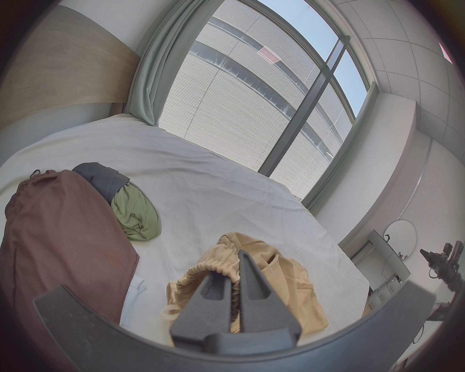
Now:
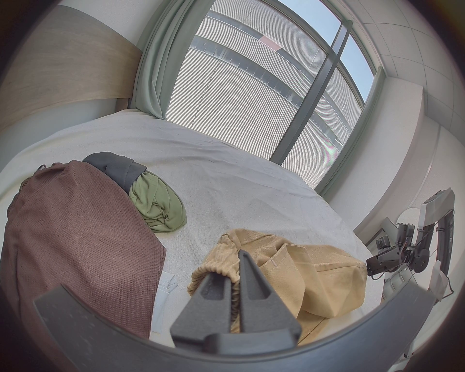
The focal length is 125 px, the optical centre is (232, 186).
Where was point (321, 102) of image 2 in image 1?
[315, 115]
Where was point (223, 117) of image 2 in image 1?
[214, 127]
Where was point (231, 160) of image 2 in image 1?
[216, 172]
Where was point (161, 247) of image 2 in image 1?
[134, 254]
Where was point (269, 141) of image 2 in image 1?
[259, 153]
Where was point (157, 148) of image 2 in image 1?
[143, 158]
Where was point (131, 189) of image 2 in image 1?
[113, 200]
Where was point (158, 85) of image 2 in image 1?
[152, 92]
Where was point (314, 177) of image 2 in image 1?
[303, 188]
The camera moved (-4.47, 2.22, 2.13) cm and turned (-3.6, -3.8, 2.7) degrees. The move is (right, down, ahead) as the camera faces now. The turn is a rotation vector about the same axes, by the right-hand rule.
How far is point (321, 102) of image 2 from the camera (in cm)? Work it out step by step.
In image 1: (315, 115)
Lens distortion: too large to triangulate
Estimated depth ≈ 110.6 cm
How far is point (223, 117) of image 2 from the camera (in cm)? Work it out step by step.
In image 1: (214, 127)
Lens distortion: too large to triangulate
Estimated depth ≈ 109.6 cm
